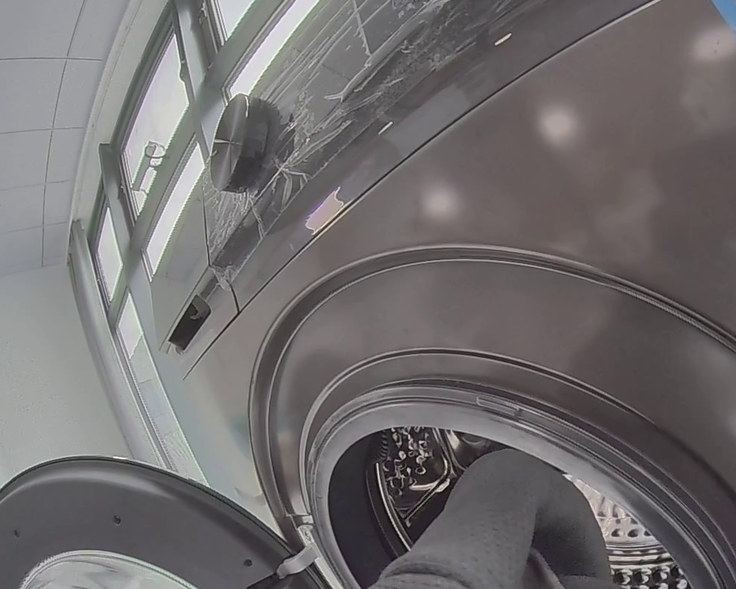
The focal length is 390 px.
**Question:** Does the spot at pixel (327, 167) lie farther from the camera than the spot at pixel (185, 228)? (Y/N)
**Answer:** N.

**Question:** What's the z-distance of the spot at pixel (219, 87) from the camera? I need it in inches. Use a full sentence.
**Answer:** The camera is separated from the spot at pixel (219, 87) by 66.7 inches.

**Question:** Tell me how far into the scene the spot at pixel (279, 58) sits, measured from the camera. I need it in inches. Use a full sentence.
**Answer:** Along the camera's viewing axis, the spot at pixel (279, 58) is 8.6 inches out.

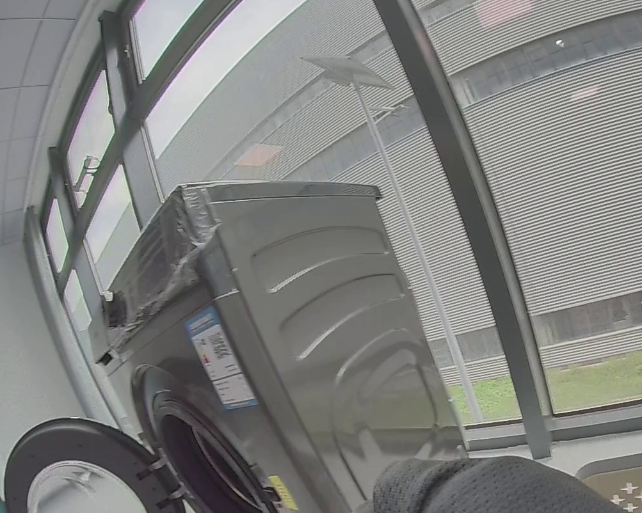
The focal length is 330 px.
**Question:** Does the spot at pixel (573, 132) lie farther from the camera than the spot at pixel (424, 391)? (Y/N)
**Answer:** Y.

**Question:** What's the z-distance of the spot at pixel (154, 260) from the camera? I need it in inches. Use a full sentence.
**Answer:** The camera is separated from the spot at pixel (154, 260) by 15.0 inches.

**Question:** Tell me how far into the scene the spot at pixel (395, 187) sits, measured from the camera. I need it in inches. Use a full sentence.
**Answer:** Along the camera's viewing axis, the spot at pixel (395, 187) is 40.1 inches out.

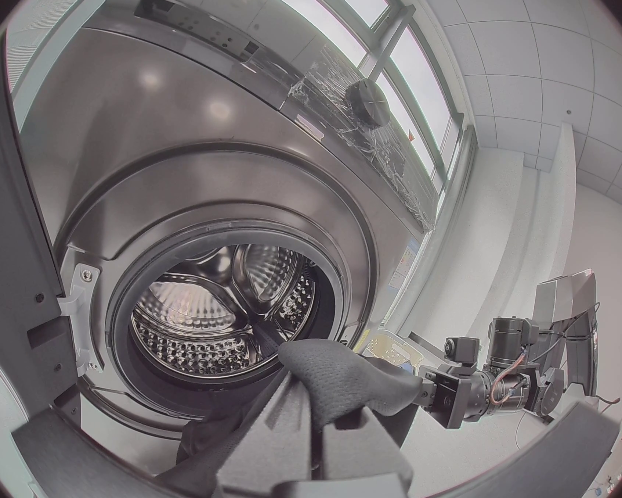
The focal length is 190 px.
**Question:** Does the spot at pixel (425, 111) lie farther from the camera than the spot at pixel (418, 338)? (Y/N)
**Answer:** N.

**Question:** What's the z-distance of the spot at pixel (333, 181) from the camera? I need it in inches. Use a full sentence.
**Answer:** The camera is separated from the spot at pixel (333, 181) by 8.2 inches.

**Question:** Tell me how far into the scene the spot at pixel (363, 132) sits, measured from the camera. I need it in inches. Use a full sentence.
**Answer:** Along the camera's viewing axis, the spot at pixel (363, 132) is 7.7 inches out.

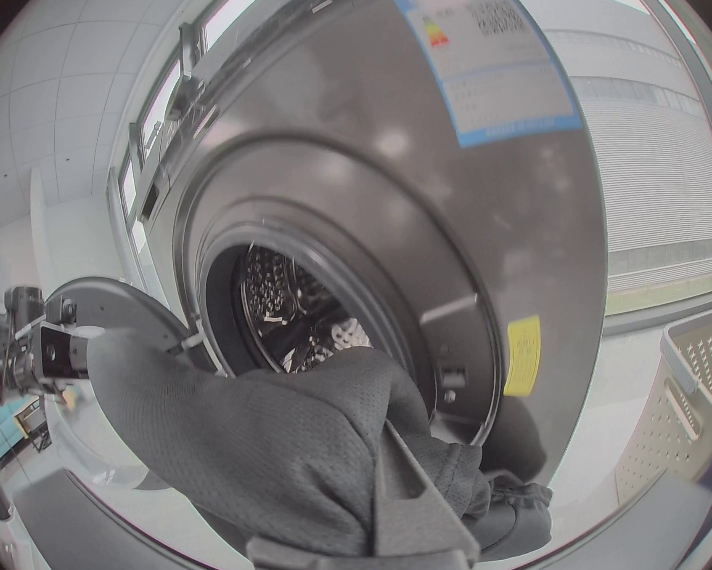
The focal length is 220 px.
**Question:** Does the spot at pixel (459, 334) lie farther from the camera than the spot at pixel (524, 205)? (Y/N)
**Answer:** Y.

**Question:** What's the z-distance of the spot at pixel (509, 193) from the camera? I need it in inches. Use a full sentence.
**Answer:** The camera is separated from the spot at pixel (509, 193) by 3.5 inches.

**Question:** Tell me how far into the scene the spot at pixel (373, 203) sits, measured from the camera. I need it in inches. Use a full sentence.
**Answer:** Along the camera's viewing axis, the spot at pixel (373, 203) is 5.1 inches out.

